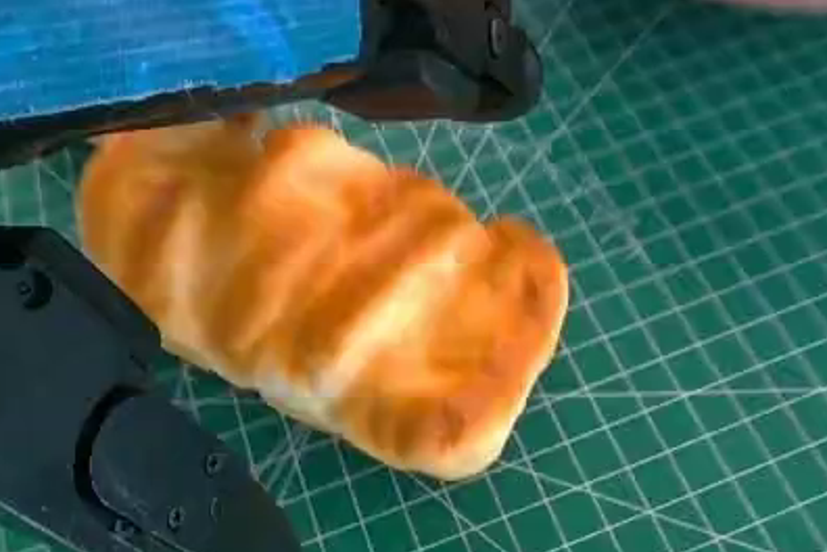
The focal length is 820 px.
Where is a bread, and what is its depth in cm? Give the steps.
Position in the image: (328, 291)
Edges: (87, 165), (536, 383)
Size in pixels = √((536 - 87)² + (383 - 165)²) = 499 px
Real size ≈ 10.4 cm
Depth = focal length · real size / size in pixels = 820 · 10.4 / 499 = 17.1 cm
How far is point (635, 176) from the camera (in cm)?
21.5
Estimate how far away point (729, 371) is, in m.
0.184
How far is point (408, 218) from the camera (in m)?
0.165
